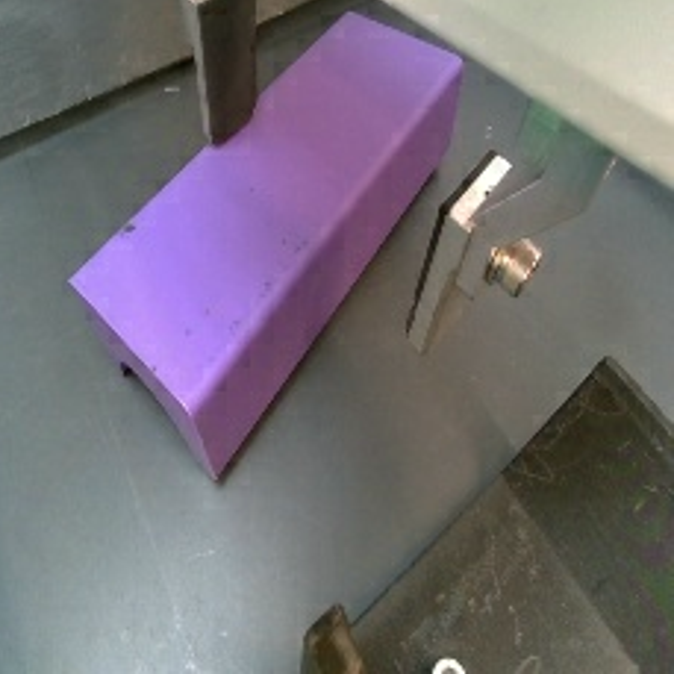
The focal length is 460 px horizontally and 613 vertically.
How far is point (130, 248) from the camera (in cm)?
14.9
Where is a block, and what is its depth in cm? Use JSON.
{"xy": [216, 292], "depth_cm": 13.8}
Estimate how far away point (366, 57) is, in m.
0.19
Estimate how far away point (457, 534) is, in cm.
13.7
